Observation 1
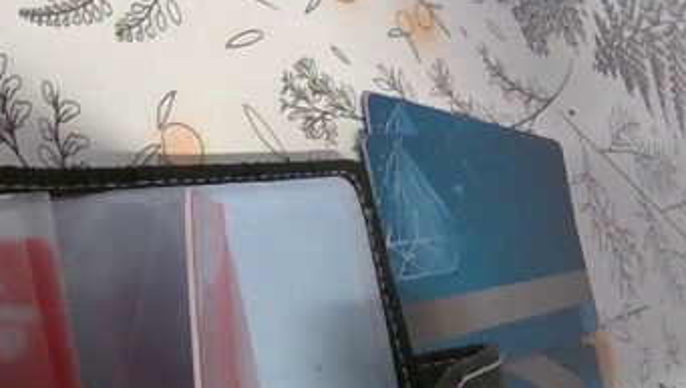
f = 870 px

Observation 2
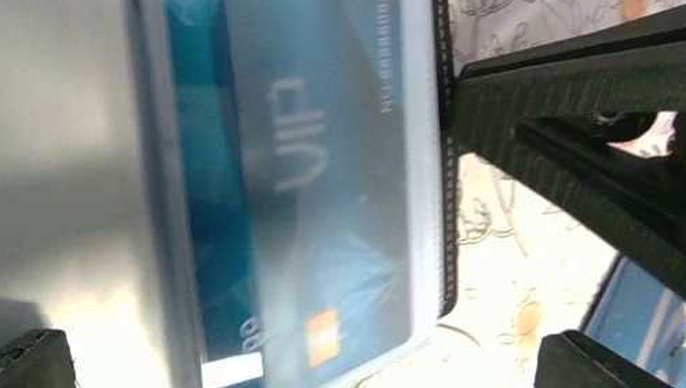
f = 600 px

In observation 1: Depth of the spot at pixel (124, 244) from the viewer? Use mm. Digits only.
114
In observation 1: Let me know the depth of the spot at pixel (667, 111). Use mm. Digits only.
325
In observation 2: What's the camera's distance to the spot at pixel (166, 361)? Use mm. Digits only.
115
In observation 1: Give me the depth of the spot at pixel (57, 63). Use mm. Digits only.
136
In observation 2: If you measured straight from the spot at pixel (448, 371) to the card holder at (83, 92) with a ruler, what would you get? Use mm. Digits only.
130
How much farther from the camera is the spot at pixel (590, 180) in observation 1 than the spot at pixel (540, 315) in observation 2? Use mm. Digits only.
61
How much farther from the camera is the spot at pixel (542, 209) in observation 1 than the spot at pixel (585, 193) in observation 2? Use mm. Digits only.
94
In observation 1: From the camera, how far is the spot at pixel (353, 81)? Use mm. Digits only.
194
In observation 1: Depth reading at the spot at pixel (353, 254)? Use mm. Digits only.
161
